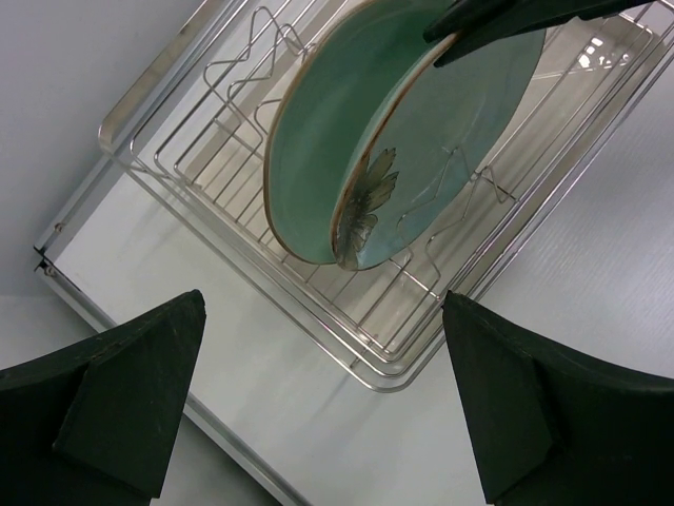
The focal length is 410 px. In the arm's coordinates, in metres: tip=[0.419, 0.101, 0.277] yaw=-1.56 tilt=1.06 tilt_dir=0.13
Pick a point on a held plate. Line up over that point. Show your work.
Held plate: at (452, 137)
Where the gripper would land: (388, 317)
Offset right in the picture ≈ 0.059 m
Offset up in the picture ≈ 0.120 m
Picture right, in the arm's axes = (cos(yaw), sin(yaw)) = (cos(-1.56), sin(-1.56)) = (0.011, -1.000)
Picture up, in the arm's axes = (-sin(yaw), cos(yaw)) = (1.000, 0.011)
Move = offset right × picture right + offset up × picture up = 0.059 × (0.011, -1.000) + 0.120 × (1.000, 0.011) = (0.121, -0.058) m
Target = tip + move = (0.419, 0.101) + (0.121, -0.058) = (0.540, 0.043) m
Distance to move = √(0.121² + (-0.058)²) = 0.134 m
Lined up before the move (within 0.02 m)? 0.134 ≥ 0.02, so no
